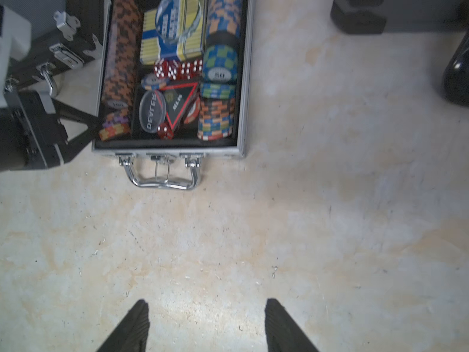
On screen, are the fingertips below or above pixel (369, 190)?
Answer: below
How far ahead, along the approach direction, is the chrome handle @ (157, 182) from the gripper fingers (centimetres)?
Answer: 16.9
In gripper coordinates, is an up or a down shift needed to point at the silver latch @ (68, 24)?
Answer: up
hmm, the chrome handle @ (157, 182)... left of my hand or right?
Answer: left
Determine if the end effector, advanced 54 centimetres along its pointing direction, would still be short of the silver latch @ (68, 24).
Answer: no
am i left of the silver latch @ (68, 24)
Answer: no
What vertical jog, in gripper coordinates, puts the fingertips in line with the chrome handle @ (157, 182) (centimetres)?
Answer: down: 2.5
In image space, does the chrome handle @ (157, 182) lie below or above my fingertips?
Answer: above
